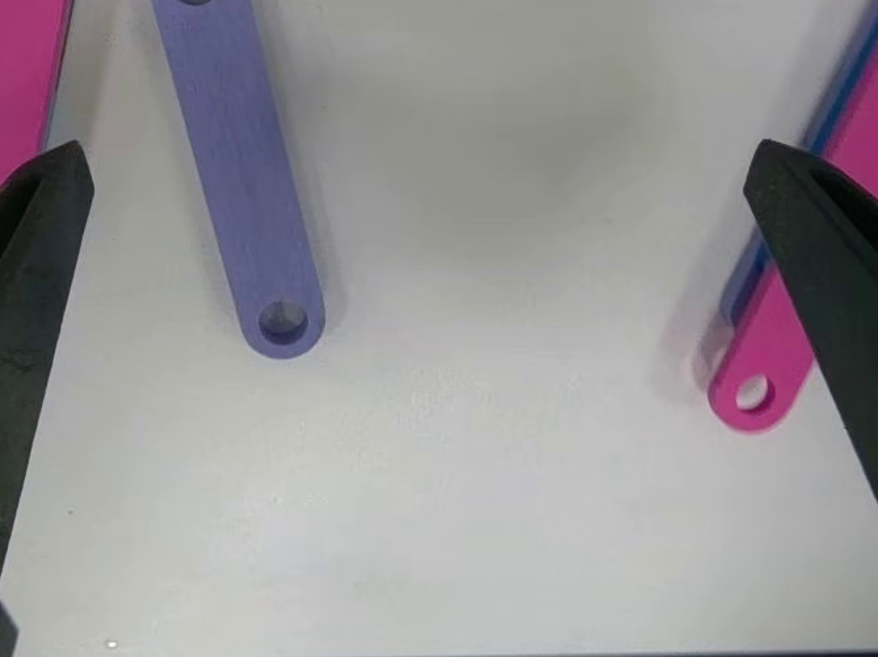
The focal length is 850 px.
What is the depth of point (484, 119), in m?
0.178
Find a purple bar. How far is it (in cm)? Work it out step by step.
Position in the image: (238, 146)
Endpoints: (194, 155), (283, 133)
Apparent span = √((283 - 194)² + (155 - 133)²) = 92 px
Actual span ≈ 1.8 cm
Distance = focal length × actual span / apparent span = 850 × 1.8 / 92 = 16.6 cm
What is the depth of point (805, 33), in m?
0.183
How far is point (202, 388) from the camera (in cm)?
18.4
